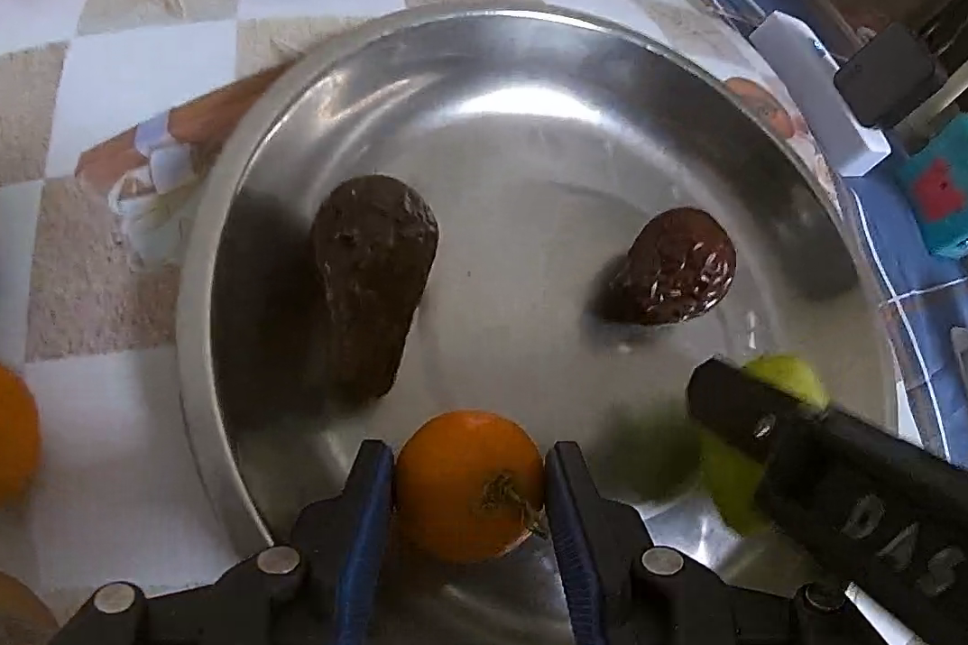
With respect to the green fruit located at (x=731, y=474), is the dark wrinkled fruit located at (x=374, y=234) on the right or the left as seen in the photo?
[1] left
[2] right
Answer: 1
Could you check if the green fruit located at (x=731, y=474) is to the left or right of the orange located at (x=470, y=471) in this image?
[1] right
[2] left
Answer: 1
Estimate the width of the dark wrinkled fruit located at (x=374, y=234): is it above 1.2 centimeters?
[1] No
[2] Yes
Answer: 2
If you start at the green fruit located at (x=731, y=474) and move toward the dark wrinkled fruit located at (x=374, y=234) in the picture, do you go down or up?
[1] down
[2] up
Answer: 2
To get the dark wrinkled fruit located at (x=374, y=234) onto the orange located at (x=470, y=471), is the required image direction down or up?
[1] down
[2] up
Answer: 1
